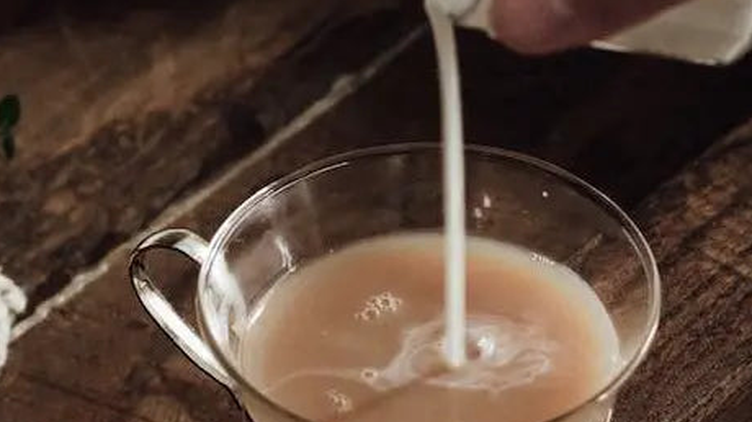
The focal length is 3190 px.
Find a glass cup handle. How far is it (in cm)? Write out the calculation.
Location: (167, 306)
Edge pixels: (152, 234), (229, 390)
Apparent span = √((229 - 152)² + (390 - 234)²) = 174 px
Real span ≈ 3.3 cm
Depth = focal length × real span / apparent span = 3190 × 3.3 / 174 = 60.5 cm
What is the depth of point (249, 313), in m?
0.622
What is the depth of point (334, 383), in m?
0.606
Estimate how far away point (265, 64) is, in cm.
77.4
